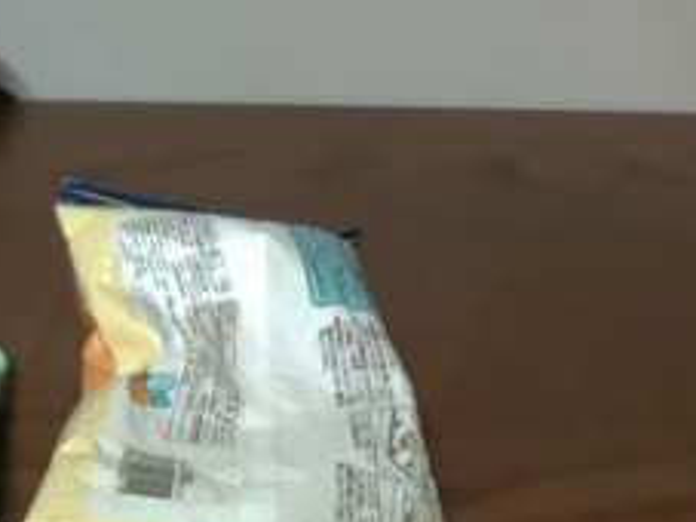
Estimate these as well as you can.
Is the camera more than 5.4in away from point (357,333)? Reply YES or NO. YES.
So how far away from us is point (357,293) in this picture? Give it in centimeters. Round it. 36cm.
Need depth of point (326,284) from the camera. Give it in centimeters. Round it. 35cm.
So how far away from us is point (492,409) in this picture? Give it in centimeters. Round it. 38cm.
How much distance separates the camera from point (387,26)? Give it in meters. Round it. 0.59m.
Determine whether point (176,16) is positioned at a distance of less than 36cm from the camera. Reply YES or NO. NO.
